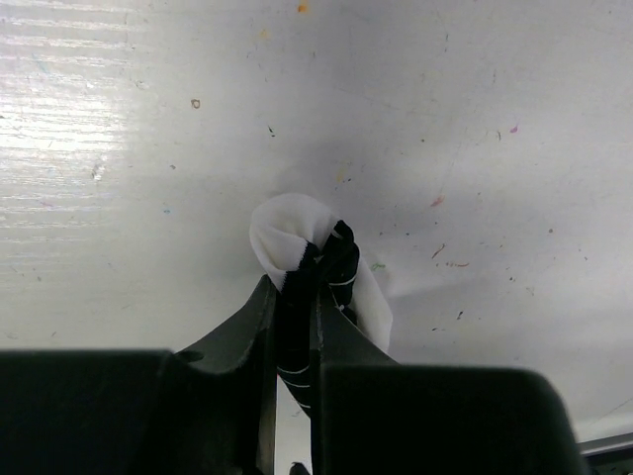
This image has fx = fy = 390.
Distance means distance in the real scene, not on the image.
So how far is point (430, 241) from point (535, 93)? 7.2 centimeters
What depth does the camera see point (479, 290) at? 20.5 centimeters
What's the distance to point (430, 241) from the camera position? 17.8 centimeters
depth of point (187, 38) 11.2 centimeters
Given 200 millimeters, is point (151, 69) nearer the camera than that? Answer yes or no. yes
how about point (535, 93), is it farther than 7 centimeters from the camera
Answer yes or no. yes
